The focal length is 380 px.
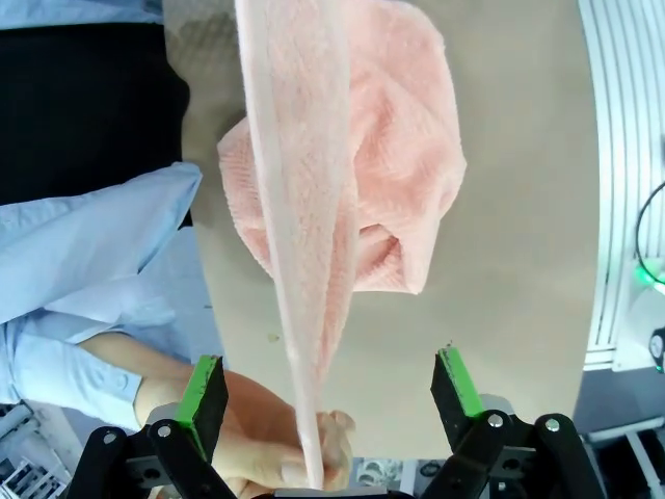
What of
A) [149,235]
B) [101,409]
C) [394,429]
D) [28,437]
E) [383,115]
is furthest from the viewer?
[28,437]

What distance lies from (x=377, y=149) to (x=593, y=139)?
290mm

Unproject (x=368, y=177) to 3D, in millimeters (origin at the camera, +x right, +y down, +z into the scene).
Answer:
(41, -88, 413)

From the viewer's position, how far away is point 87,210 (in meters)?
0.365

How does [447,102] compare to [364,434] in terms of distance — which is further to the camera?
[364,434]

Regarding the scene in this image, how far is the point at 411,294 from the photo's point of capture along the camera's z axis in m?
0.509

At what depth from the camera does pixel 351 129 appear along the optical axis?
0.403 metres

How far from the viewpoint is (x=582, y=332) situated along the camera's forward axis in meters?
0.462

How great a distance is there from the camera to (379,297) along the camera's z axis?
52.2cm

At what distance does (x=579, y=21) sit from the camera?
1.122 feet

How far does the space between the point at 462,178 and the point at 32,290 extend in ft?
1.625

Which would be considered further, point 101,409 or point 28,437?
point 28,437

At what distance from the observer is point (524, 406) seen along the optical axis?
0.518 metres

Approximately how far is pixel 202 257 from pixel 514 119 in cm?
49.5

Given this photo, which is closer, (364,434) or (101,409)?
(101,409)

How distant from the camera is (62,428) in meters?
2.623

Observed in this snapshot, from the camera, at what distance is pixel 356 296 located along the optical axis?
1.735 ft

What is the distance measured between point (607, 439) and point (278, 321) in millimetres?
1820

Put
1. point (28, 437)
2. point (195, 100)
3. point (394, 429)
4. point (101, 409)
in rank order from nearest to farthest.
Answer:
point (101, 409) → point (195, 100) → point (394, 429) → point (28, 437)

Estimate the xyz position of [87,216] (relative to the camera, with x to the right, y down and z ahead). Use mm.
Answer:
(-276, -44, 363)

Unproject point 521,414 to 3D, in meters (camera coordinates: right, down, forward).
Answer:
(0.310, 0.259, 0.523)

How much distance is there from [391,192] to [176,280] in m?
1.499

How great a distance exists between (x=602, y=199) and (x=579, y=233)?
187mm
